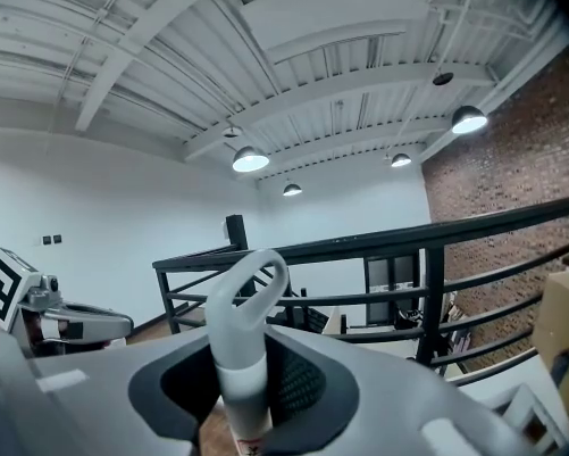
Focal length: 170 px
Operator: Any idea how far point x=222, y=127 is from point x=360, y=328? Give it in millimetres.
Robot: About 7096 mm.
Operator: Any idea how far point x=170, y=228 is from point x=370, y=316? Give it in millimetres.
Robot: About 6784 mm.
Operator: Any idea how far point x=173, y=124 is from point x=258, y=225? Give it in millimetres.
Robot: About 3877 mm.
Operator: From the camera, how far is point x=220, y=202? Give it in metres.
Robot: About 3.782 m.
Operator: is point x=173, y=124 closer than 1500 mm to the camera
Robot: No.
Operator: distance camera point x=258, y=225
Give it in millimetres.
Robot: About 5593 mm.
